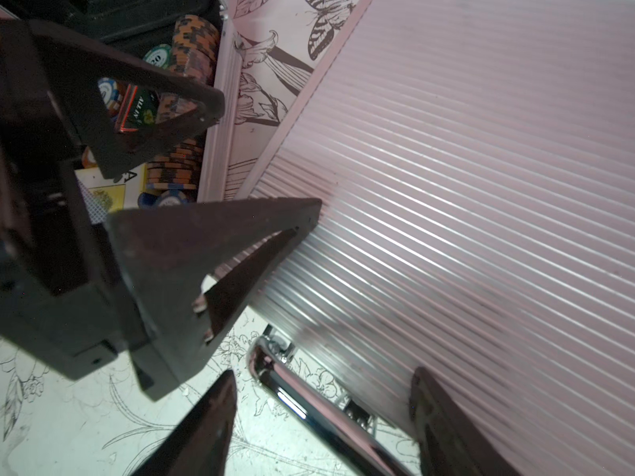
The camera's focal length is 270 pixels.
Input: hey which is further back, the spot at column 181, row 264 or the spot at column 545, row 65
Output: spot at column 545, row 65
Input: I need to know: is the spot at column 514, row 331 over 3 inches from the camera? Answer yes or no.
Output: Yes.
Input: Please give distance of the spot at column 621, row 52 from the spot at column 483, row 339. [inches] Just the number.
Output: 5.5
